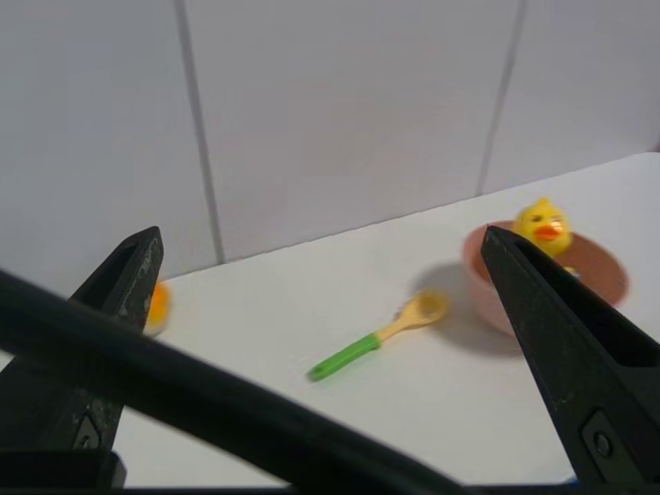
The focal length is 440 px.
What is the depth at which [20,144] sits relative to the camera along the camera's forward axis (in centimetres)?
39.0

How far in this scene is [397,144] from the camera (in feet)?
1.924

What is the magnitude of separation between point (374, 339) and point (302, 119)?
256 mm

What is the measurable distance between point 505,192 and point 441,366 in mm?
379

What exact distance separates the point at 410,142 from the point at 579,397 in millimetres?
537

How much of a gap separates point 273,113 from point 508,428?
0.383m

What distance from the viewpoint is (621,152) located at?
0.805 metres

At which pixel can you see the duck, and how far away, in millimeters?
(542,227), 436 millimeters

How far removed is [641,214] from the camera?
0.660 metres

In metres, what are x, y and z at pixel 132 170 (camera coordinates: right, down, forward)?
(-0.210, -0.081, 0.452)

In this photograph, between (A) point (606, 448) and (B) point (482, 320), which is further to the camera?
(B) point (482, 320)

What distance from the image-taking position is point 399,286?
21.11 inches

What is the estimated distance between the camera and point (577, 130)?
0.723 meters

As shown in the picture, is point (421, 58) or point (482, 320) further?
point (421, 58)

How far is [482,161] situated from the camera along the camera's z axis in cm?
67.2

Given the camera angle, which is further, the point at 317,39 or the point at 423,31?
the point at 423,31

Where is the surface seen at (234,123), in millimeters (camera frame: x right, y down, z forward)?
(-104, -135, 474)

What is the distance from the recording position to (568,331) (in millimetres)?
89
